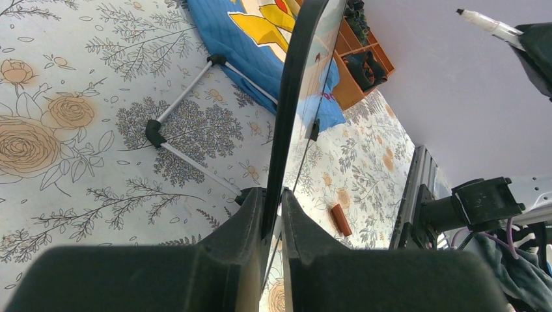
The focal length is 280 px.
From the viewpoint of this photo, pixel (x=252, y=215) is 10 cm away.
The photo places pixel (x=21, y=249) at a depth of 16 cm.
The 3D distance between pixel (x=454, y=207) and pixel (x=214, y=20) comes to 51 cm.
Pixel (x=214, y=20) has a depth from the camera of 35 cm.
